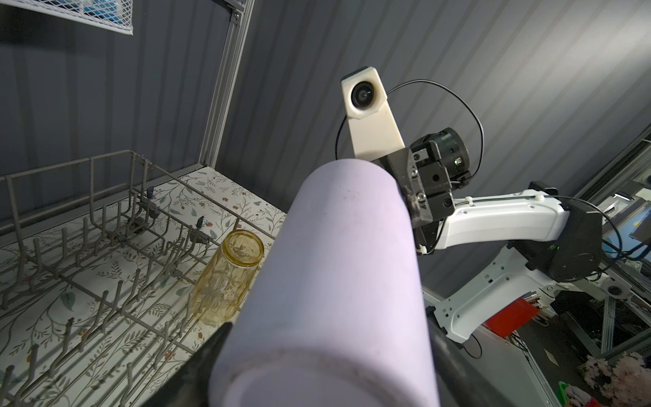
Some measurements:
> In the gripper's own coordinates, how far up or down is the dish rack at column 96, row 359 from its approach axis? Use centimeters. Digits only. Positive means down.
20.0
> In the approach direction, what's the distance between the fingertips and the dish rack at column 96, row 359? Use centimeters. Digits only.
10.7
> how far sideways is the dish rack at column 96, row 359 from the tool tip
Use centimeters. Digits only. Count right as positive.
-28.4
